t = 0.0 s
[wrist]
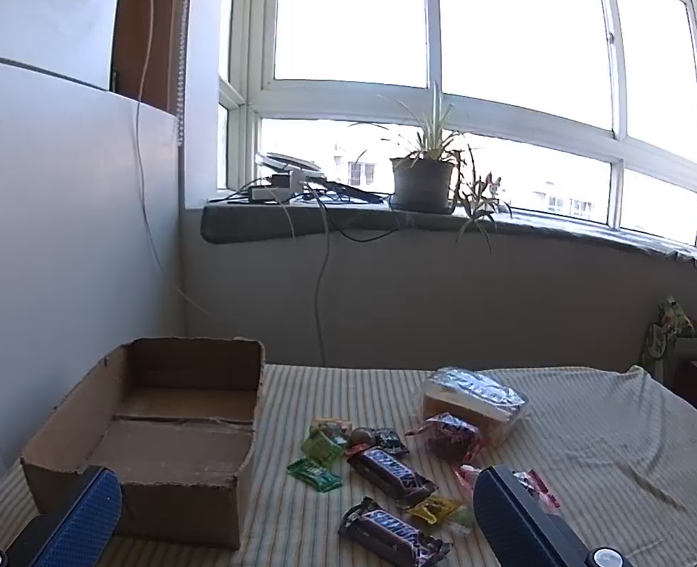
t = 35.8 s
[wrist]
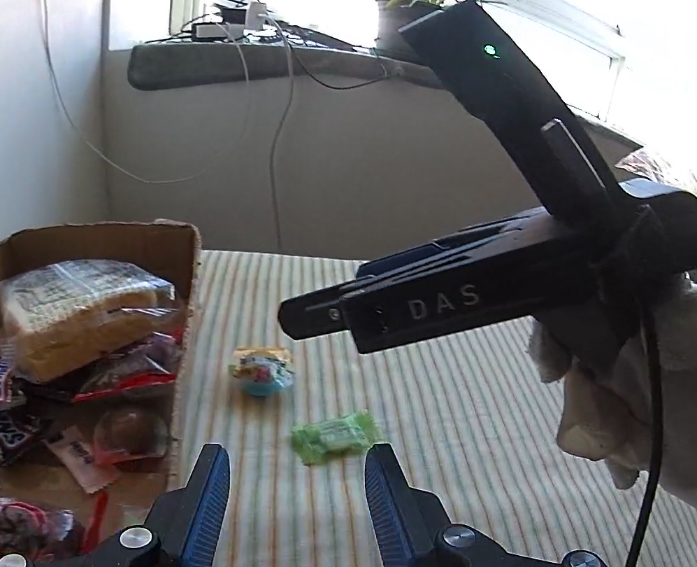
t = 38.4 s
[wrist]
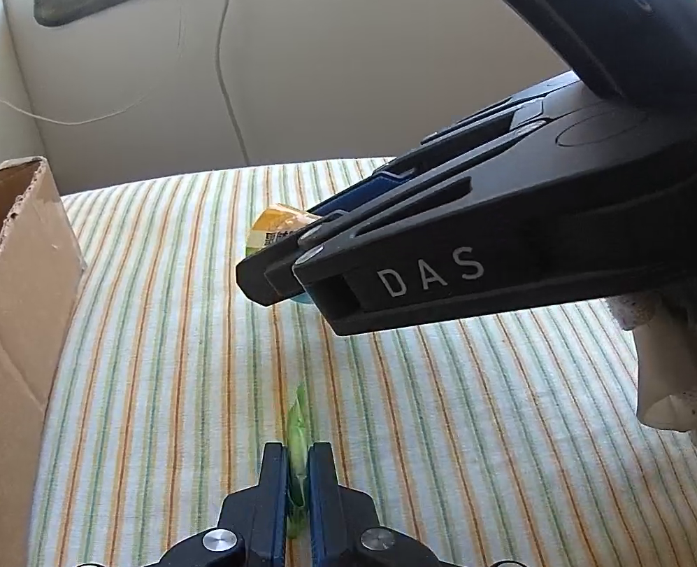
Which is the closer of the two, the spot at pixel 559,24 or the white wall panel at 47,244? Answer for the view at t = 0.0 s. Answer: The closer one is the white wall panel at 47,244.
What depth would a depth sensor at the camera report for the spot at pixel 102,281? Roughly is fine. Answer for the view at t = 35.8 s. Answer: Somewhere near 20 centimeters.
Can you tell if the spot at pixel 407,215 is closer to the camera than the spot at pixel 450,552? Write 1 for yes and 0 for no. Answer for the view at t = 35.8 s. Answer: 0
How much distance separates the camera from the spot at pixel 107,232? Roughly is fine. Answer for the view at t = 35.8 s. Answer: It's about 27 centimeters away.
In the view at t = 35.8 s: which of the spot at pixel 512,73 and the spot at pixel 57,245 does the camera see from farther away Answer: Looks like the spot at pixel 57,245.
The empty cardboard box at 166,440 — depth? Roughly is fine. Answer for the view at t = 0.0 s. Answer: It's about 35 centimeters away.
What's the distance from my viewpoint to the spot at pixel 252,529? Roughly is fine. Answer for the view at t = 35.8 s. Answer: About 16 centimeters.
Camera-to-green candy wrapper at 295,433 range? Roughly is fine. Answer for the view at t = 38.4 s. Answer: Depth: 12 centimeters.
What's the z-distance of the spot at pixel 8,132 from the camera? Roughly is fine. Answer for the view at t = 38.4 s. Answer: Roughly 41 centimeters.
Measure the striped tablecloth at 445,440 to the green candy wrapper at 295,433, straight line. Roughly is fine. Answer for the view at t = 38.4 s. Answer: About 5 centimeters.
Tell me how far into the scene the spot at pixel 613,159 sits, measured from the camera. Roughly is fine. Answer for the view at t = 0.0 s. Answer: The spot at pixel 613,159 sits about 163 centimeters away.
